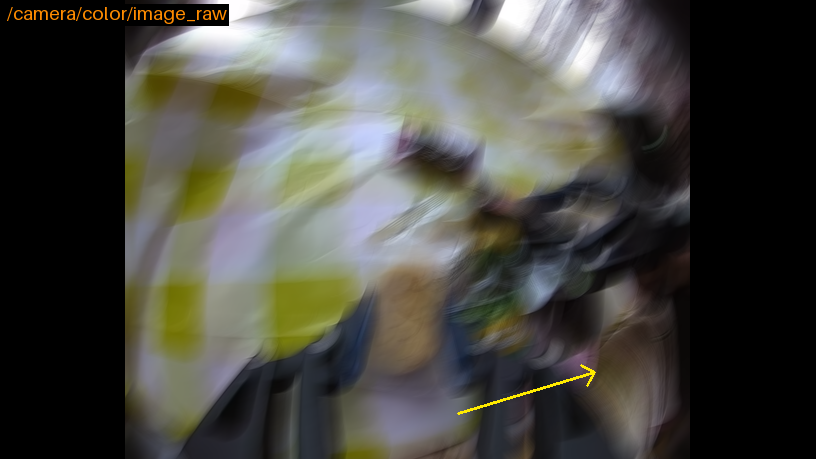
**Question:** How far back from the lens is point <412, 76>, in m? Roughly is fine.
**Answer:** ~0.25 m

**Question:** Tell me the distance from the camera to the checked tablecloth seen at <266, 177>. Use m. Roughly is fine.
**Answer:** ~0.15 m

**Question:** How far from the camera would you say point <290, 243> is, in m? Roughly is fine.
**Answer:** ~0.13 m

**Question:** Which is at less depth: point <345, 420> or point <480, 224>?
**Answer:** point <345, 420>

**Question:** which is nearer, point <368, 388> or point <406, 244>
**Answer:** point <368, 388>

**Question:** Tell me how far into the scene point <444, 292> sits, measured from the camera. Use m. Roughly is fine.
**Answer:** ~0.13 m

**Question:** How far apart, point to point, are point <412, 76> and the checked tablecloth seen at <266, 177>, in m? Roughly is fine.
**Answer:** ~0.25 m

